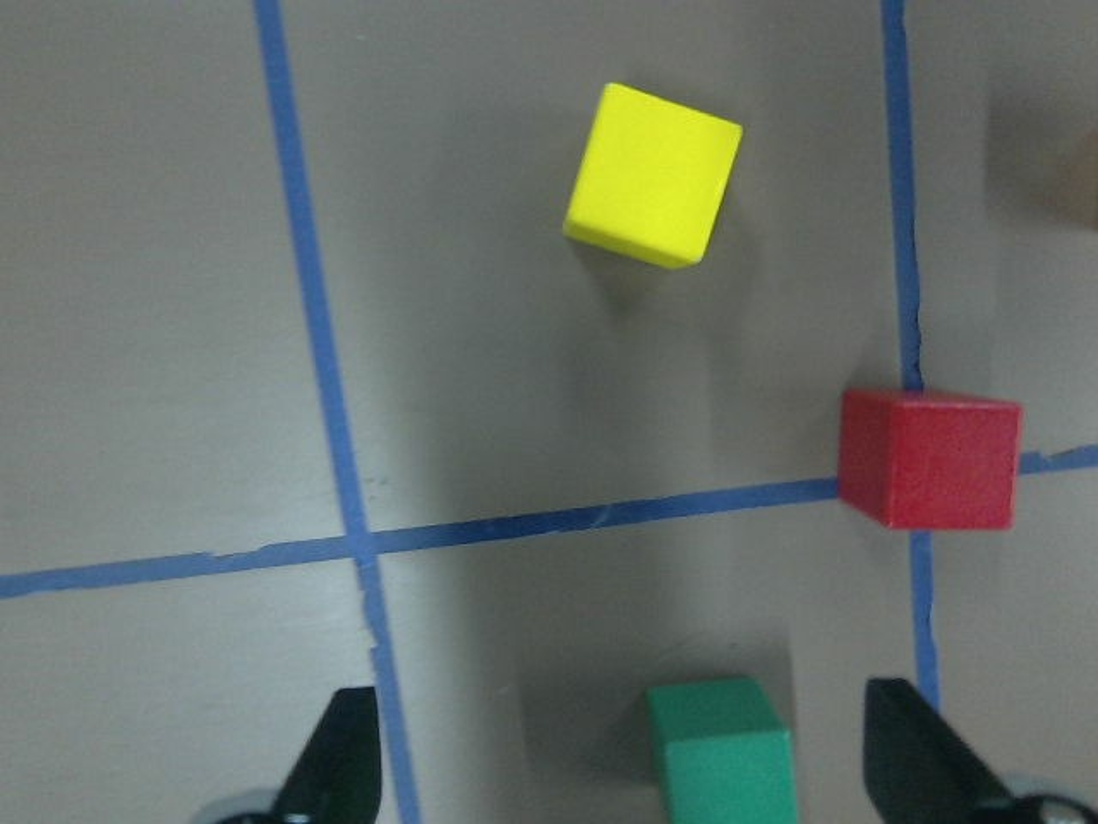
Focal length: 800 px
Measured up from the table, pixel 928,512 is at five centimetres.
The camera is thirty-three centimetres above the table.
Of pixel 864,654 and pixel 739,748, pixel 739,748 is higher.
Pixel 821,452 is zero centimetres above the table.
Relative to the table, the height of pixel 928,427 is five centimetres.
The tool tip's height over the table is eighteen centimetres.
